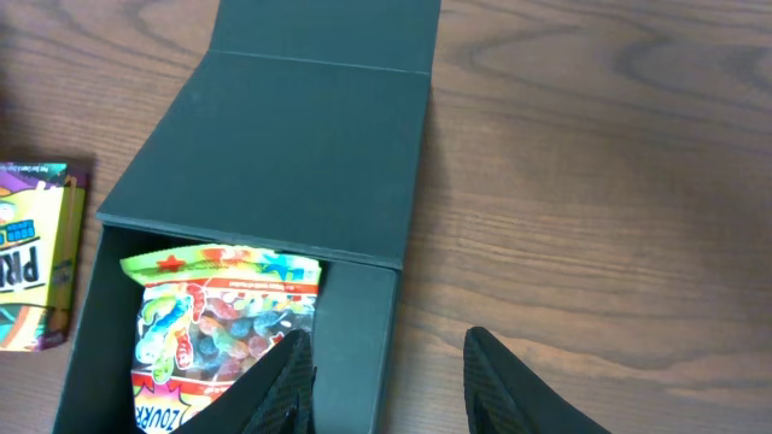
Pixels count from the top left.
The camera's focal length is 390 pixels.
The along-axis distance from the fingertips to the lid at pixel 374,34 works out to 30.4 centimetres.
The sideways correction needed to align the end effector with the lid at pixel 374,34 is 0.9 centimetres left.
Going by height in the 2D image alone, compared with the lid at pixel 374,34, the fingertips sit lower.
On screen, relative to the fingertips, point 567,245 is higher.
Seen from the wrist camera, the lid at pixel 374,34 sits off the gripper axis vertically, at 7.3 centimetres up.
